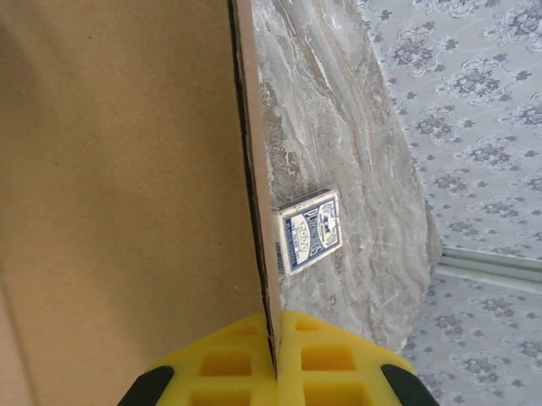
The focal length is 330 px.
<question>What distance is the point at 274,12 from the camera at? Round it. Reply in plain English.</question>
<answer>30 centimeters, roughly.</answer>
<question>what depth is the upright cardboard panel at pixel 127,169 at
Round it. Reply in plain English.</question>
<answer>Estimated at 14 centimeters.</answer>
<question>How far apart are the point at 400,282 and the upright cardboard panel at pixel 127,169 in real space, point to point? Round it. Reply in plain English.</question>
<answer>Looks like 48 centimeters.</answer>
<question>Could you work out the distance between the point at 228,169 and the point at 196,195? Round it. Reply in plain English.</question>
<answer>Somewhere around 2 centimeters.</answer>
<question>Is the point at 385,255 nearer to the point the photo was taken from than the point at 228,169? Answer yes or no.</question>
<answer>No.</answer>
<question>Next: the point at 101,245 or the point at 400,282, which is closer to the camera? Reply in plain English.</question>
<answer>The point at 101,245 is closer to the camera.</answer>
<question>Report the depth value at the point at 80,316. Round it. Reply in plain English.</question>
<answer>Roughly 17 centimeters.</answer>
<question>Give me the range from the camera to the point at 196,195. Round it. Reply in plain English.</question>
<answer>It's about 13 centimeters away.</answer>
